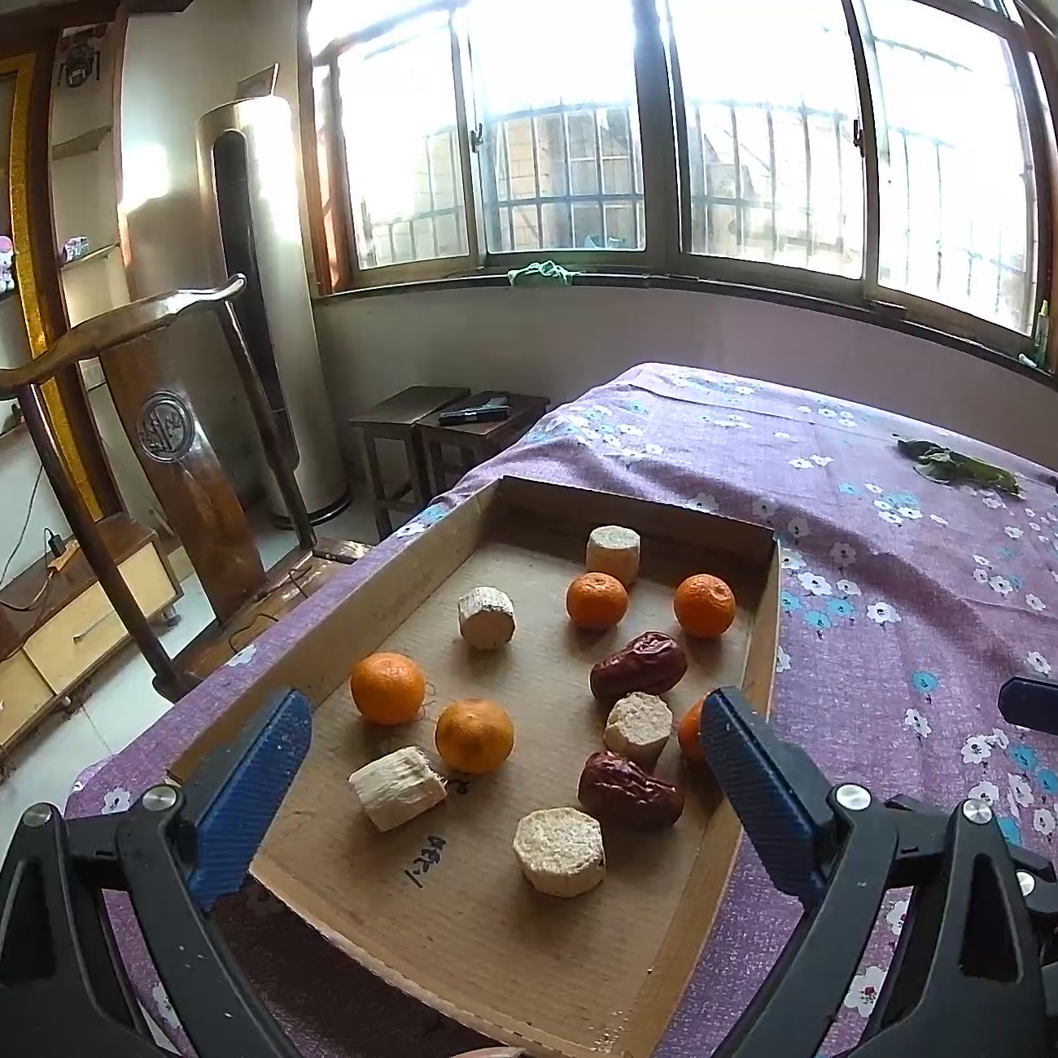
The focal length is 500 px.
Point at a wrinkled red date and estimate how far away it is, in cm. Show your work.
Position in the image: (650, 662)
Edges: (598, 699), (679, 645)
Apparent size = √((679 - 598)² + (699 - 645)²) = 97 px
Actual size ≈ 4.7 cm
Depth = focal length · actual size / apparent size = 500 · 4.7 / 97 = 24.2 cm
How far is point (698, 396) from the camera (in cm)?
62.7
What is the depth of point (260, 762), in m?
0.083
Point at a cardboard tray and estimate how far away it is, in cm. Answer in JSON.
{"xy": [550, 975], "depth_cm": 13.1}
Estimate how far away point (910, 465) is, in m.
0.451
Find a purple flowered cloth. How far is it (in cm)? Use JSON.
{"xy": [921, 592], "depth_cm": 26.5}
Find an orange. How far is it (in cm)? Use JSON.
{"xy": [474, 732], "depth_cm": 19.3}
